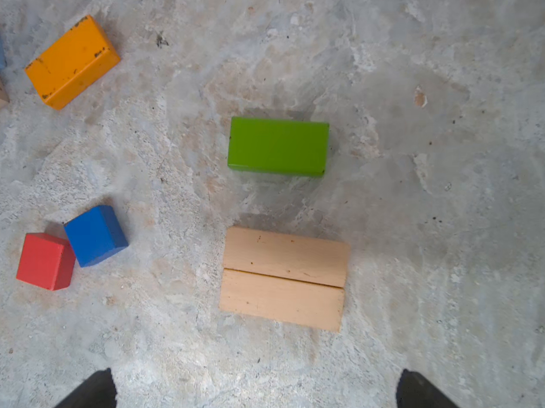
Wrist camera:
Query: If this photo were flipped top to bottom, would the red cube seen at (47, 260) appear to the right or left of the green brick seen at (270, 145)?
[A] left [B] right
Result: A
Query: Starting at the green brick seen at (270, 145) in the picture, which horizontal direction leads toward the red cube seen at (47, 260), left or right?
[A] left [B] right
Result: A
